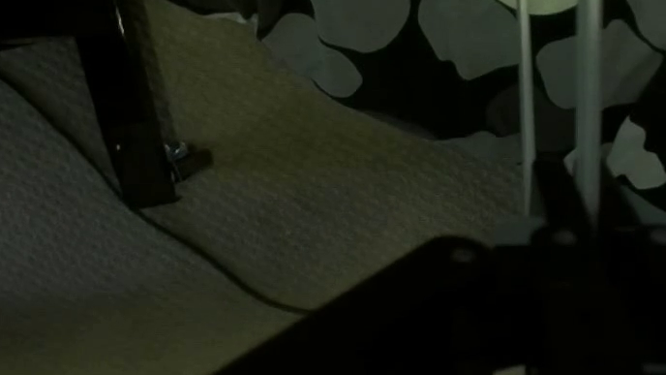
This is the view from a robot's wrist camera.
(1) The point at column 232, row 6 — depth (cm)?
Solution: Somewhere near 49.4 cm.
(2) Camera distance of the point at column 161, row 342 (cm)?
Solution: The depth is 132.8 cm.
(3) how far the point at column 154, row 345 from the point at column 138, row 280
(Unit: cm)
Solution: I'd say 12.2 cm.
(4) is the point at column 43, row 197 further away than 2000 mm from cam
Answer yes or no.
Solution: no
